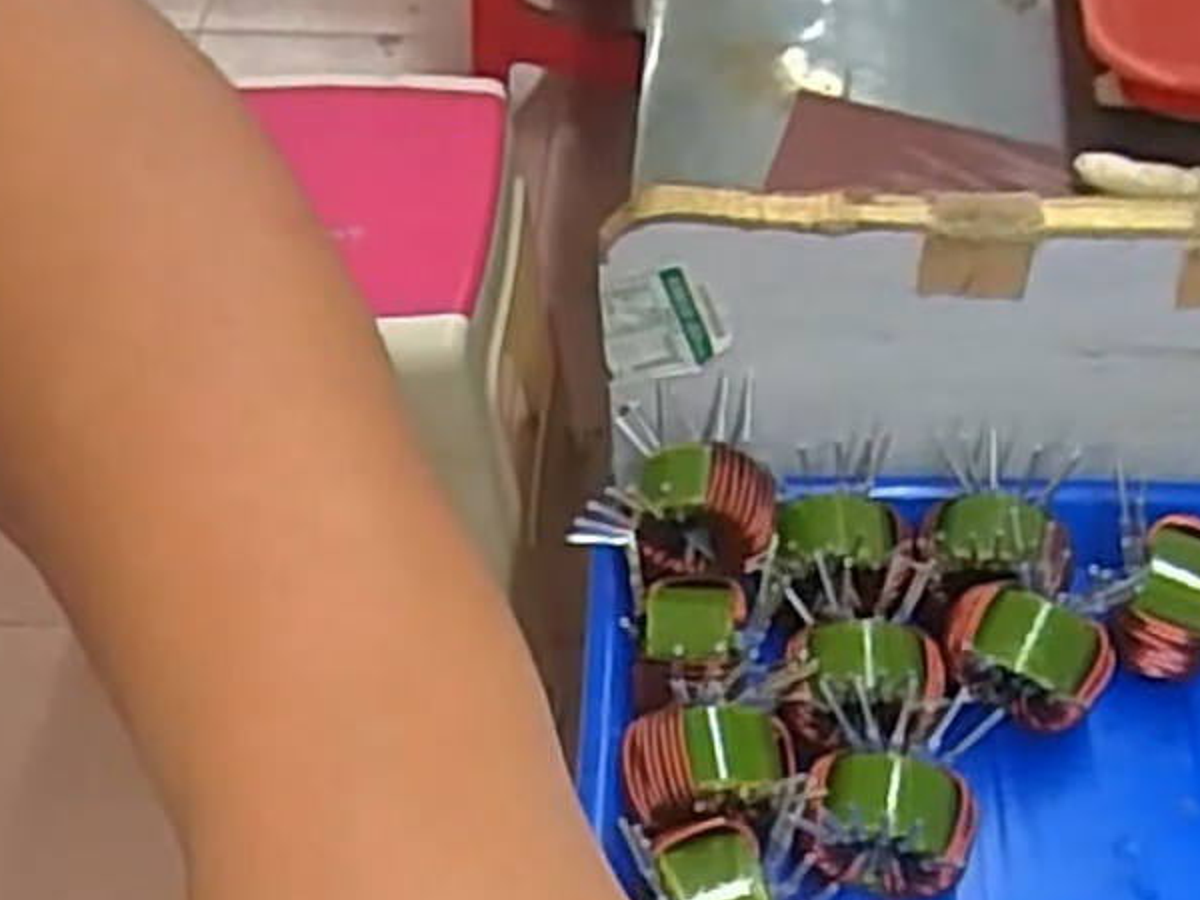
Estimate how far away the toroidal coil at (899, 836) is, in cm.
42.4
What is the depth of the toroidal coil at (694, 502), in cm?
46.4
